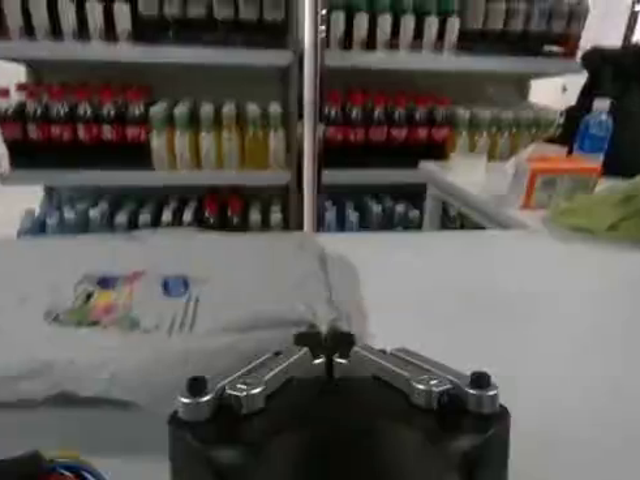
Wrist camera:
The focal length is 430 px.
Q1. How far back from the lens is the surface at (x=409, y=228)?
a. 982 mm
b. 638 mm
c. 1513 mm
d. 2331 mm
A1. c.

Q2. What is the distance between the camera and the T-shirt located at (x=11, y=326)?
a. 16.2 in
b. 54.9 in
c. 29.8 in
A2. a.

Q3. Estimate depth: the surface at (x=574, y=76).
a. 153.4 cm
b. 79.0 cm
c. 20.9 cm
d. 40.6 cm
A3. a.

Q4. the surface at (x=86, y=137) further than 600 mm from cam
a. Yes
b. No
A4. a.

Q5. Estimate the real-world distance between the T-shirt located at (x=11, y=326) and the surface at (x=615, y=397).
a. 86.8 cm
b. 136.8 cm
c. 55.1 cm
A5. c.

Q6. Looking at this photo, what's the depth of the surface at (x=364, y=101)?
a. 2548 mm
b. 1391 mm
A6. b.

